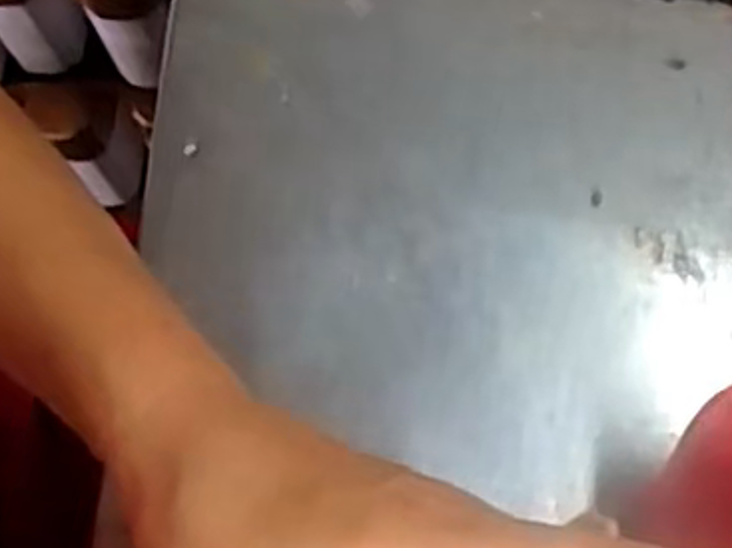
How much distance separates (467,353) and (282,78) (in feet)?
0.39

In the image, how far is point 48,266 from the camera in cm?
31.6

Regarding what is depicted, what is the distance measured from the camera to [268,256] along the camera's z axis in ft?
1.28

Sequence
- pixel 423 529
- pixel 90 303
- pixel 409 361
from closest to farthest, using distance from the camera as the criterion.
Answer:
pixel 423 529
pixel 90 303
pixel 409 361

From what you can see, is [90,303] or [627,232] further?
[627,232]

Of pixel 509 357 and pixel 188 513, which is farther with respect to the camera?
pixel 509 357

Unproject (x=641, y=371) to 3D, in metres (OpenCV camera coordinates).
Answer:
(0.090, 0.032, 0.385)

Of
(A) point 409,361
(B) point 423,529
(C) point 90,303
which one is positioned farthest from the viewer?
(A) point 409,361

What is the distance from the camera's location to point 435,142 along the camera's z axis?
1.347 ft

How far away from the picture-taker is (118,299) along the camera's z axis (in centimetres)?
31.0

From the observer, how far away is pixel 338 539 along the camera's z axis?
0.26 m

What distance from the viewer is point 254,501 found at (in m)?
0.26

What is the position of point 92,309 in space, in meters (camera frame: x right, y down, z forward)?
(-0.071, 0.009, 0.305)

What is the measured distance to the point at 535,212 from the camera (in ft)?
1.32

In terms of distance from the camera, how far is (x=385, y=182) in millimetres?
404

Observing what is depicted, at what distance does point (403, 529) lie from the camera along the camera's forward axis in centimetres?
25.5

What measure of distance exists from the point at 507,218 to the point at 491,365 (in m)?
0.05

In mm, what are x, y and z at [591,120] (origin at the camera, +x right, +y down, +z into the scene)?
(81, -55, 415)

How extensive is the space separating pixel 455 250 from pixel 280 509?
0.16m

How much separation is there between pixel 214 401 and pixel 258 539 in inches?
1.73

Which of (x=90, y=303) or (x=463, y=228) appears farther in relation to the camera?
(x=463, y=228)

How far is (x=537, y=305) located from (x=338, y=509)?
154 mm

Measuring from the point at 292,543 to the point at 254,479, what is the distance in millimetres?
19
